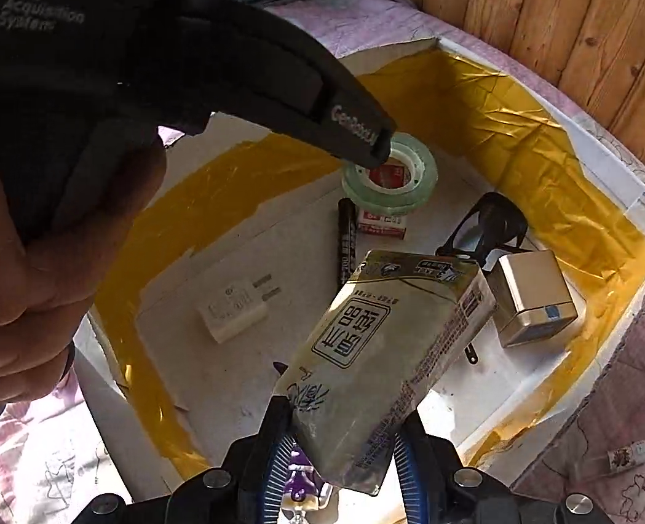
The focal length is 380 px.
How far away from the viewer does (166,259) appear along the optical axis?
0.813 ft

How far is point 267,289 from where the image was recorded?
25.7cm

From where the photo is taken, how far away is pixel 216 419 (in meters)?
0.216

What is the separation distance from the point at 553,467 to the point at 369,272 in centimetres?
19.8

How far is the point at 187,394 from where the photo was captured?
0.732ft

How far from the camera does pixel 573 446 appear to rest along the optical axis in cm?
19.3

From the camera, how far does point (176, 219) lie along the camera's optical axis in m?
0.236

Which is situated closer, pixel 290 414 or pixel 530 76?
pixel 290 414

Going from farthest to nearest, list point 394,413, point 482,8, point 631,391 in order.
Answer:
point 482,8
point 631,391
point 394,413

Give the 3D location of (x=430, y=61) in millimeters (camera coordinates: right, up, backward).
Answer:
(80, 158, -254)

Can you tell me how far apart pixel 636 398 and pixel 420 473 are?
263mm

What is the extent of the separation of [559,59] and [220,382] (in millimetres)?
524

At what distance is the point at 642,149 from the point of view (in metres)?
0.337

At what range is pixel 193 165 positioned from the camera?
0.222 meters

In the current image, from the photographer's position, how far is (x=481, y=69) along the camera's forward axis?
0.226 meters

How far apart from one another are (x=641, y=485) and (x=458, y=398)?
17.9 centimetres

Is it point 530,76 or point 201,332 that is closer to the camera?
point 201,332

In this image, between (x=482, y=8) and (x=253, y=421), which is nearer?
(x=253, y=421)

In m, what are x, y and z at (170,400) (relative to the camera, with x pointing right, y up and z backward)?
(-0.099, -0.086, -0.217)

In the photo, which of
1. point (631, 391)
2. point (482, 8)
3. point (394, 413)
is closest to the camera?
point (394, 413)

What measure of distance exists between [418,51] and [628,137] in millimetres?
332

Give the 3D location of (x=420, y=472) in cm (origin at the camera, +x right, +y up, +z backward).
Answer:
(2.2, -4.8, -7.5)

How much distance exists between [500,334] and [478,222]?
0.257ft
